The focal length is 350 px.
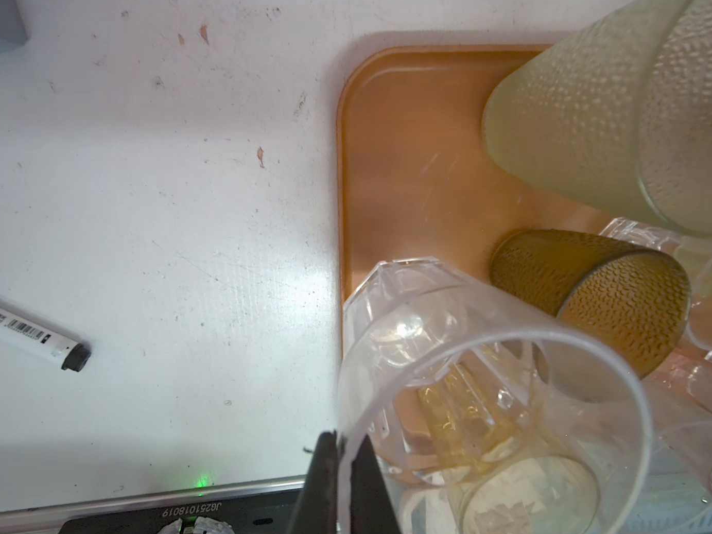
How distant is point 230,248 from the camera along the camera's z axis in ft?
0.701

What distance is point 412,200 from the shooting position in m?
0.218

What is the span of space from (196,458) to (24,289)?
15.9 cm

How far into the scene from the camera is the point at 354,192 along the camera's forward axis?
211 millimetres

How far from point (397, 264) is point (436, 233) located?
0.032 meters

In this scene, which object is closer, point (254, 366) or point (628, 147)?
point (628, 147)

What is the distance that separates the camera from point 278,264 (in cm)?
22.2

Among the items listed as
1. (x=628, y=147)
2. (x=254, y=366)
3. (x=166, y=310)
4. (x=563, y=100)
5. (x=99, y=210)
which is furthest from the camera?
(x=254, y=366)

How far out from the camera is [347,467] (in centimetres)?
8.2

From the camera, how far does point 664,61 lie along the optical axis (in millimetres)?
100

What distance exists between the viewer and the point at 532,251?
0.202 meters

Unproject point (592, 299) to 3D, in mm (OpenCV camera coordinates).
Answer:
(145, 19, 220)

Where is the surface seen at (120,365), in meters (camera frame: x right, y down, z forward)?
(-0.160, 0.062, 0.228)

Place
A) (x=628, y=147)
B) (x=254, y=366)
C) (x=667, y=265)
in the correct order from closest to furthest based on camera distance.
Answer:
(x=628, y=147) < (x=667, y=265) < (x=254, y=366)

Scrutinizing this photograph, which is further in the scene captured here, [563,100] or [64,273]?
[64,273]

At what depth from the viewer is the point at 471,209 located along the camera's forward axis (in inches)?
8.93

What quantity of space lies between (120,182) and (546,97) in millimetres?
220

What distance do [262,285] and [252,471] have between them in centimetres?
15.1

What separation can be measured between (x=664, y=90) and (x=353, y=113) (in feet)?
0.440

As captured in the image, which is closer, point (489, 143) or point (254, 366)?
point (489, 143)

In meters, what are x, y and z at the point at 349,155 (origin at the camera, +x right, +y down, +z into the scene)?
(-0.004, -0.062, 0.203)

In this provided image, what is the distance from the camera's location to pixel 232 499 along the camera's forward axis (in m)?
0.277

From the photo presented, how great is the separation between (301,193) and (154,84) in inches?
3.75
